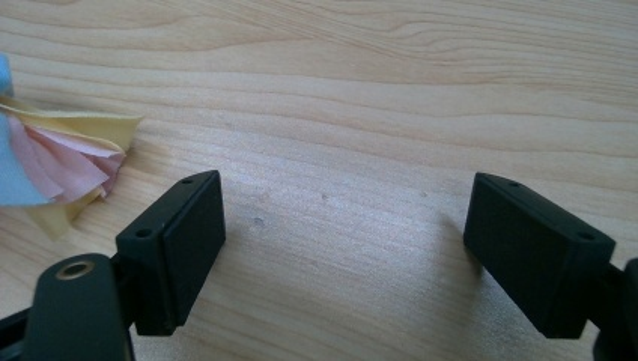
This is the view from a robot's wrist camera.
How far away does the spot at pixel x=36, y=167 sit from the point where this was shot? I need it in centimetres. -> About 8.7 centimetres from the camera.
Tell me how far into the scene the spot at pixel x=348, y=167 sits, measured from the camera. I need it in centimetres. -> That's 11.4 centimetres.
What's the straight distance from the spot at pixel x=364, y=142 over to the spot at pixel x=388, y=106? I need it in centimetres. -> About 2.0 centimetres, straight-line.
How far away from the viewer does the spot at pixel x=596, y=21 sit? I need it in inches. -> 5.9 inches from the camera.
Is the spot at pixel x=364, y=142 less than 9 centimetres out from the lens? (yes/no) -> no
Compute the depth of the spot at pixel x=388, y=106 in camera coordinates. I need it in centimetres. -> Roughly 12.6 centimetres from the viewpoint.
